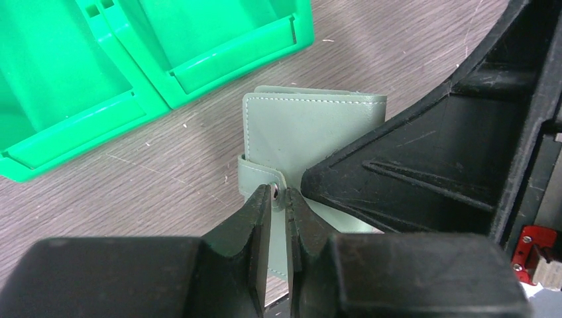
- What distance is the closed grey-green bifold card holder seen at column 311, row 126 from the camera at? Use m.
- About 0.139 meters.
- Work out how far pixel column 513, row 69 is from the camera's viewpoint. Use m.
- About 0.083 meters.
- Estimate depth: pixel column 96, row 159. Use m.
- About 0.236 meters.
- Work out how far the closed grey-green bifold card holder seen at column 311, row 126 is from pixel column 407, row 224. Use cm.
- About 6.0 centimeters.
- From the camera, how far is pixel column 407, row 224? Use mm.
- About 114 millimeters.
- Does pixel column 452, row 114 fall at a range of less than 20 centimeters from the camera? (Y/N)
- Y.
